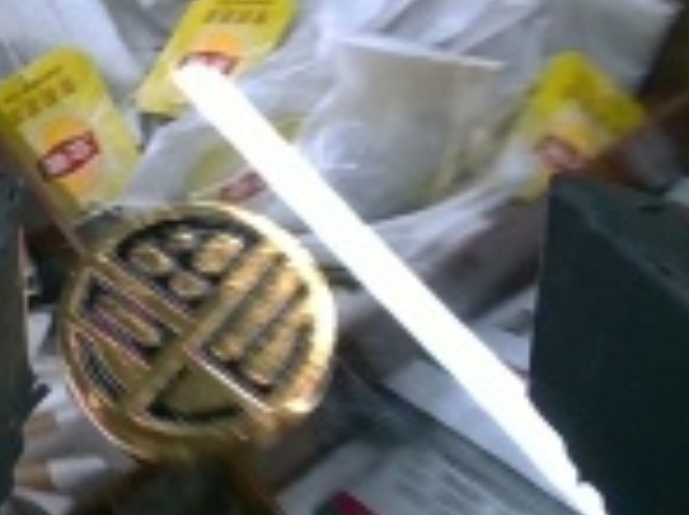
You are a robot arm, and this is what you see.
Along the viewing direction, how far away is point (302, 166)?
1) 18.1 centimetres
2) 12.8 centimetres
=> 1) 18.1 centimetres
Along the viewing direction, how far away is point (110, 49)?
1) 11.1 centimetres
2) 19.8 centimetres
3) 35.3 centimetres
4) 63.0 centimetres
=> 2) 19.8 centimetres
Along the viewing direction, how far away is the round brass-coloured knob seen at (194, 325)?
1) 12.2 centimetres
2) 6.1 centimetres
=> 1) 12.2 centimetres
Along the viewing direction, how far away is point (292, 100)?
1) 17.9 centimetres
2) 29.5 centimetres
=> 1) 17.9 centimetres
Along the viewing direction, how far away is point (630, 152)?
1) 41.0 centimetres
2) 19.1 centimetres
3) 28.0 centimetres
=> 2) 19.1 centimetres
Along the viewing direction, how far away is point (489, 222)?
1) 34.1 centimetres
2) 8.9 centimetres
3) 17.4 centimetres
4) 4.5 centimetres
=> 3) 17.4 centimetres
